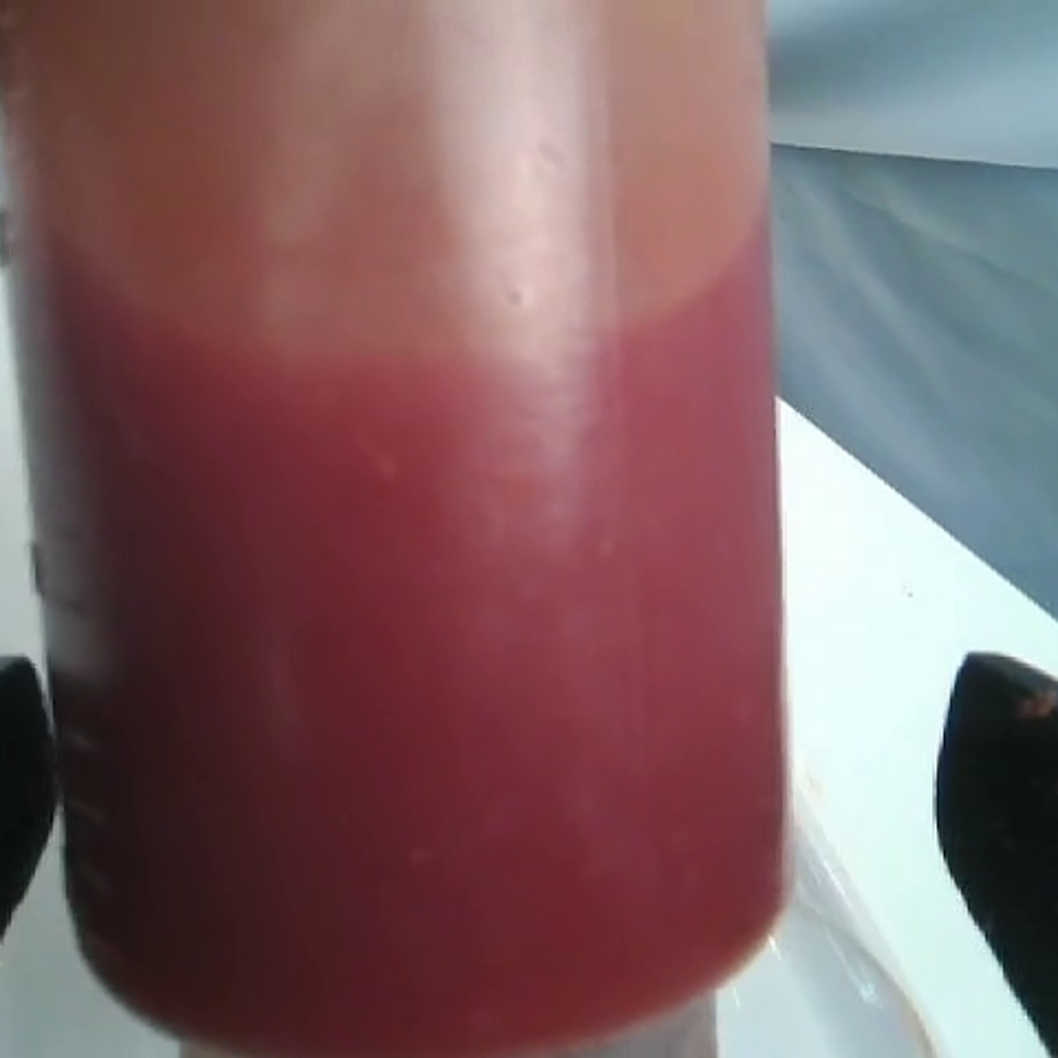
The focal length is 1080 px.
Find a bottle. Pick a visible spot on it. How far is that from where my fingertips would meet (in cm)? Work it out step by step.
Where the fingertips would meet: pixel (491, 791), depth ≈ 12.0 cm
Bottle: pixel (386, 285), depth ≈ 7.2 cm
Forward = object depth - fingertip depth = 7.2 - 12.0 = -4.8 cm
Right of the fingertips ≈ -0.8 cm
Down from the fingertips ≈ -4.7 cm
Straight-line distance = sqrt(forward^2 + right^2 + down^2) = sqrt((-4.8)^2 + (-0.8)^2 + (-4.7)^2) = 6.8 cm
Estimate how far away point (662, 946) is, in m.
0.081
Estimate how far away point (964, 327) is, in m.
0.915
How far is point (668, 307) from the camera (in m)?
0.078
